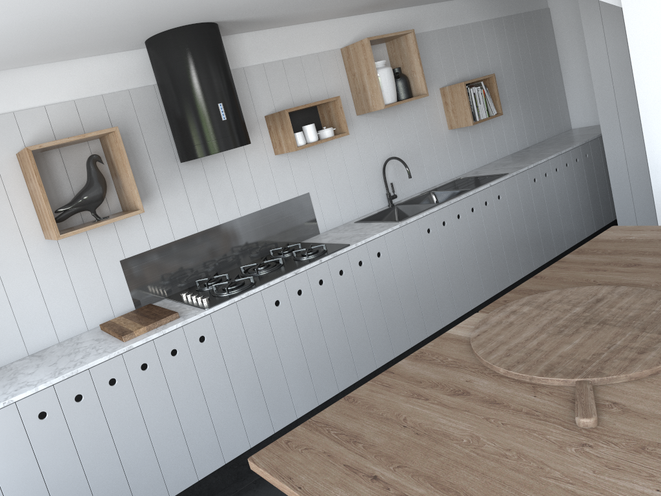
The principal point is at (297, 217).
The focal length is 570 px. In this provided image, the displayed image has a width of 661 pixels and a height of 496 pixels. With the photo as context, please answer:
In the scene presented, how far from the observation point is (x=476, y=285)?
396 centimetres

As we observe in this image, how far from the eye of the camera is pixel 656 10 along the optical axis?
2972 millimetres

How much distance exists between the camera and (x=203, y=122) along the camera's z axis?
3.02 m

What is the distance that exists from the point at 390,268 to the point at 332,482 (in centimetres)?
233

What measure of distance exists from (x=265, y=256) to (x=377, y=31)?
197 centimetres

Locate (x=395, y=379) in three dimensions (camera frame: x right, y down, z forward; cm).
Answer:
(28, 46, 162)

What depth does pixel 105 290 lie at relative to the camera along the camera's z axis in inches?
122

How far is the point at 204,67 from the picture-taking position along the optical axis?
3.00m

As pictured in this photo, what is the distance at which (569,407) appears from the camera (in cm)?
128

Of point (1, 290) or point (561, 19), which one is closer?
point (1, 290)

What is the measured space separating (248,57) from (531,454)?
3.00 meters

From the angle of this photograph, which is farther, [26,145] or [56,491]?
[26,145]

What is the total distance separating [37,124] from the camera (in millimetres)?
2924

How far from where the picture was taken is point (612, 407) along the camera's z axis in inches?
48.8

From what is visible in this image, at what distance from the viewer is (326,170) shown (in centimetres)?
396

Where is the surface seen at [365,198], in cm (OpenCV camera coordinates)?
(49, -14, 415)

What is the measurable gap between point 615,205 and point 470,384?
3893 mm

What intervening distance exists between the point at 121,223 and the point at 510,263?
2.75m

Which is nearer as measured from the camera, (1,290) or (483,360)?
(483,360)

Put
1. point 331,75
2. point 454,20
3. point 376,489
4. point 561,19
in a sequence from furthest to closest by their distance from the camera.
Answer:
point 561,19, point 454,20, point 331,75, point 376,489

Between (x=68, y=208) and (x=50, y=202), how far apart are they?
0.58 ft

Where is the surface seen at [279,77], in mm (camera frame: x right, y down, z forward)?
(-124, -917, 3750)

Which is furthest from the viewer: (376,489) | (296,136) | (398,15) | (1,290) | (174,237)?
(398,15)
